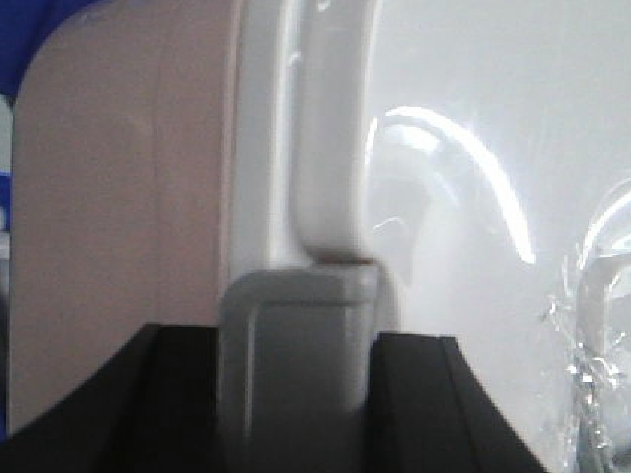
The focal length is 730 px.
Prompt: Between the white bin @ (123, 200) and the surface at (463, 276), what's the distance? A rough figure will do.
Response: Roughly 7 centimetres in a straight line.

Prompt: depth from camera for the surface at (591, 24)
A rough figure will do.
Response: The surface at (591, 24) sits about 16 centimetres away.

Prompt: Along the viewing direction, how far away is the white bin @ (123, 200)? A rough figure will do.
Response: 14 centimetres or so.

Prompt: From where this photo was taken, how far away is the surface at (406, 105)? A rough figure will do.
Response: Its depth is about 12 centimetres.

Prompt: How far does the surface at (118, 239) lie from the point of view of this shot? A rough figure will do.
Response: I'd say 14 centimetres.

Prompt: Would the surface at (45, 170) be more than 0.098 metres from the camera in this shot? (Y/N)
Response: Y

